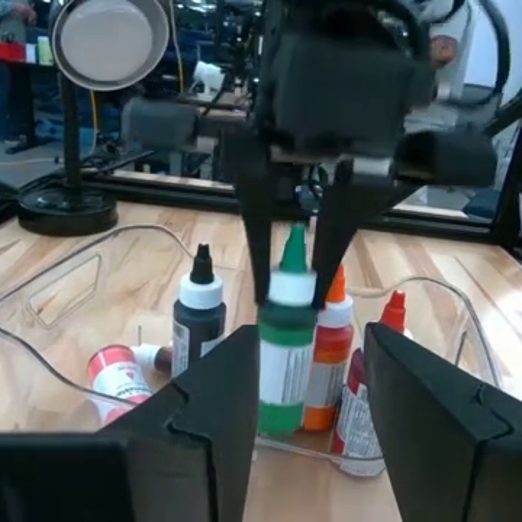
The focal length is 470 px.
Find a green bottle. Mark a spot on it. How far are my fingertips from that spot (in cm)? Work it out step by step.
Where the fingertips would meet: pixel (317, 348), depth ≈ 11.0 cm
Green bottle: pixel (287, 316), depth ≈ 25.3 cm
Forward = object depth − fingertip depth = 25.3 − 11.0 = 14.3 cm
Right of the fingertips ≈ -0.2 cm
Down from the fingertips ≈ 0.8 cm
Total distance = √(forward² + right² + down²) = √(14.3² + (-0.2)² + 0.8²) = 14.3 cm
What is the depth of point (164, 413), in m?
0.065
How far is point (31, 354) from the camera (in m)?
0.371
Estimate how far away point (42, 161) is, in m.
3.832
